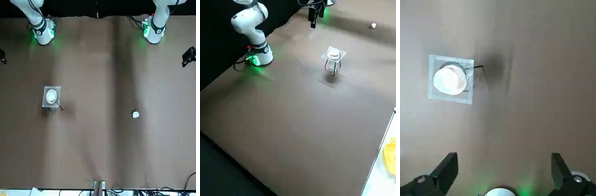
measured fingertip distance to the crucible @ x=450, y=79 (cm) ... 34.9
